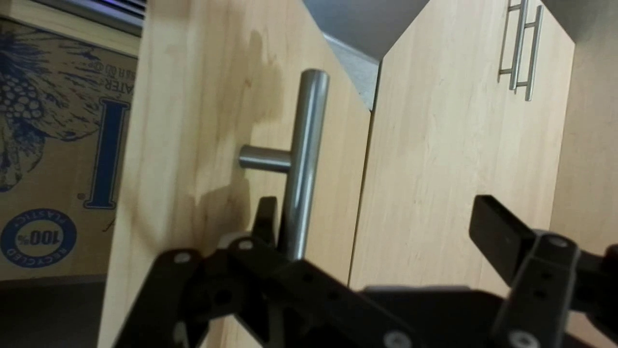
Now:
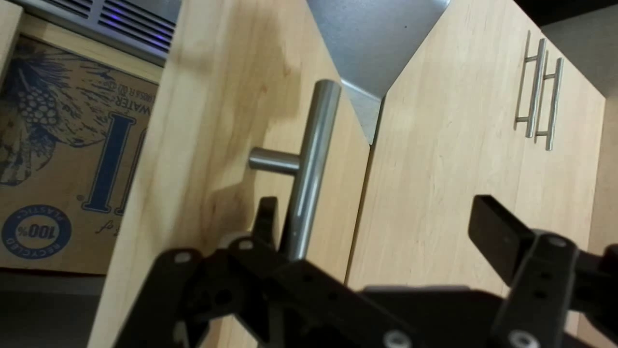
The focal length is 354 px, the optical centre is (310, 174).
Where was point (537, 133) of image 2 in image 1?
[517, 84]
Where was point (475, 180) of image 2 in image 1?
[464, 136]
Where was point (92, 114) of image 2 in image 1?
[80, 102]
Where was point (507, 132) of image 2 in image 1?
[492, 85]
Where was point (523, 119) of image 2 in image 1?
[506, 71]
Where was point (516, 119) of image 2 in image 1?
[500, 71]
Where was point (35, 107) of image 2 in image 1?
[14, 99]
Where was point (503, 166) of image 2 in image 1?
[488, 120]
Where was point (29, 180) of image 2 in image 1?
[21, 183]
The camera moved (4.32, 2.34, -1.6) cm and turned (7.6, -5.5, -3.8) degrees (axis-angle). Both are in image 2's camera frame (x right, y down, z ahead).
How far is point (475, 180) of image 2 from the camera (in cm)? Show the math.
Match in image 1: (464, 136)
Lens distortion: small
With the camera's turn undone = (464, 136) rotated by (-7.6, 5.5, 3.8) degrees = (506, 194)
Disparity in x = 506 - 475 = 31 px
Pixels from centre = 506 - 310 = 196 px
Depth = (focal length × move right - pixels from centre × move ahead) / disparity = (354 × 4.32 - 196 × (-1.6)) / 31 = (1529.28 - (-313.6)) / 31 = 1842.88 / 31 = 59.4 cm
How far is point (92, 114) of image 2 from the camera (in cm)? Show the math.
Match in image 1: (80, 102)
Lens distortion: small
With the camera's turn undone = (80, 102) rotated by (-7.6, 5.5, 3.8) degrees = (133, 140)
Disparity in x = 133 - 92 = 41 px
Pixels from centre = 133 - 310 = -177 px
Depth = (focal length × move right - pixels from centre × move ahead) / disparity = (354 × 4.32 - (-177) × (-1.6)) / 41 = (1529.28 - 283.2) / 41 = 1246.08 / 41 = 30.4 cm
